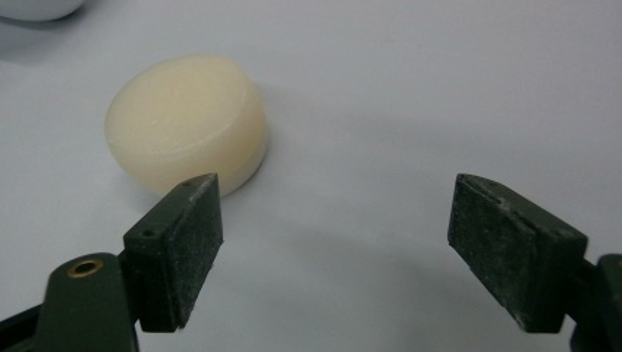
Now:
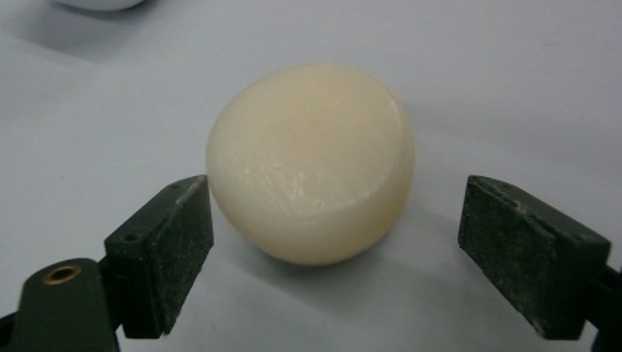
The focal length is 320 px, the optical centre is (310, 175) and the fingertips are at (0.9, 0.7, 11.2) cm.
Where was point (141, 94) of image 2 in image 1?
[68, 91]
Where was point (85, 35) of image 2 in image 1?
[18, 43]
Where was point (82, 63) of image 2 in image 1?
[15, 67]
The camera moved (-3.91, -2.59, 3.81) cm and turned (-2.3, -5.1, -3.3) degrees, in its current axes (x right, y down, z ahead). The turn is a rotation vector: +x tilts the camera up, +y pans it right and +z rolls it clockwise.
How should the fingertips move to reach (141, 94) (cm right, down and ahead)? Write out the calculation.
In image 1: (68, 91)
Lens distortion: small
With the camera's turn undone = (68, 91) rotated by (2.3, 5.1, 3.3) degrees = (113, 70)
Shift in x = 113 − 141 = -28 px
Pixels from centre = 113 − 310 = -197 px
Depth = (focal length × move right − pixels from centre × move ahead) / shift = (320 × (-3.91) − (-197) × 3.81) / (-28) = (-1251.2 − (-750.57)) / (-28) = -500.63 / (-28) = 17.9 cm
Right of the camera = (x − centre x) × depth / focal length = (141 − 310) × 17.9 / 320 = -9.5 cm
Down from the camera = (y − centre y) × depth / focal length = (94 − 175) × 17.9 / 320 = -4.5 cm
From the fingertips = (right, down, depth) − fingertips = (-9.5, -4.5, 17.9) − (0.9, 0.7, 11.2) = (-10.4, -5.2, 6.7) cm
Would closing now pinch that exact spot? no
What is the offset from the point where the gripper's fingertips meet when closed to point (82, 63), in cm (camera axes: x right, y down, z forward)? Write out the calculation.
In image 1: (15, 67)
Lens distortion: small
With the camera's turn undone = (15, 67) rotated by (2.3, 5.1, 3.3) degrees = (66, 46)
Shift in y = 46 − 63 = -17 px
Pixels from centre = 46 − 175 = -129 px
Depth = (focal length × move down − pixels from centre × move ahead) / shift = (320 × (-2.59) − (-129) × 3.81) / (-17) = (-828.8 − (-491.49)) / (-17) = -337.31 / (-17) = 19.8 cm
Right of the camera = (x − centre x) × depth / focal length = (82 − 310) × 19.8 / 320 = -14.1 cm
Down from the camera = (y − centre y) × depth / focal length = (63 − 175) × 19.8 / 320 = -6.9 cm
From the fingertips = (right, down, depth) − fingertips = (-14.1, -6.9, 19.8) − (0.9, 0.7, 11.2) = (-15.0, -7.6, 8.6) cm
Would closing now pinch that exact spot? no
